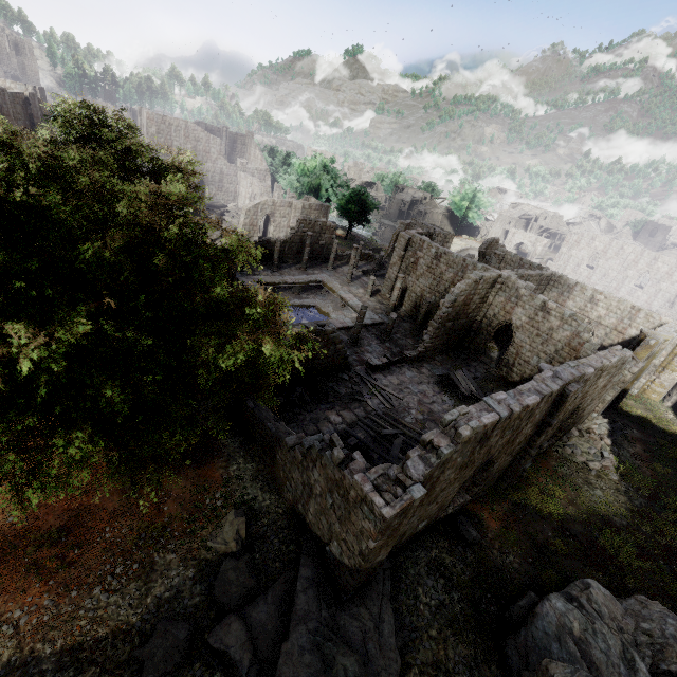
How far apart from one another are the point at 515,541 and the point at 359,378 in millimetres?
11392

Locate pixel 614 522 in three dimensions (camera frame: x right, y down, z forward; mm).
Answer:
(12917, 8603, 15867)

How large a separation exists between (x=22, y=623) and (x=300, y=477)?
8522 millimetres

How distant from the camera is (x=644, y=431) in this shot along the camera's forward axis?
23.0 m

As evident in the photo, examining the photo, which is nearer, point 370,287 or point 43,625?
point 43,625

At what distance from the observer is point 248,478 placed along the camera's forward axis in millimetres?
14641

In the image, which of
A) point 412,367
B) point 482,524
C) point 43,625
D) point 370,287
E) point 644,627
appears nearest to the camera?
point 43,625

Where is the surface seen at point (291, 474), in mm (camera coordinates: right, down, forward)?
(-1849, 5340, 13297)

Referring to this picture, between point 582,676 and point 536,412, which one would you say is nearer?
point 582,676

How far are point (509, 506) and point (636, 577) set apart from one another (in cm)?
495

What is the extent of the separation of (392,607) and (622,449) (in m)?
18.5

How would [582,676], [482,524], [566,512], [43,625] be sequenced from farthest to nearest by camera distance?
[566,512], [482,524], [43,625], [582,676]

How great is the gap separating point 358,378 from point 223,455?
939cm

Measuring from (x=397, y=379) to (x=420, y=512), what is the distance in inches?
480

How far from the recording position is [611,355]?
16688 millimetres

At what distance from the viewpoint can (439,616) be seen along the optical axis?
11.3m

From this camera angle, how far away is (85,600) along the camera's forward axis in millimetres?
10102

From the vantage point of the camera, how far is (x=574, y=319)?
864 inches

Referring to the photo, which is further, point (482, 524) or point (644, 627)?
point (482, 524)

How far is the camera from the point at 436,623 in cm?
1109

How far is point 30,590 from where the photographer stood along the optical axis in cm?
1009

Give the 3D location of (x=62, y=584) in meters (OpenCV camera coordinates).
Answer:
(-8.43, 7.53, 10.36)

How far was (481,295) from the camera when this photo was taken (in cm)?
2548
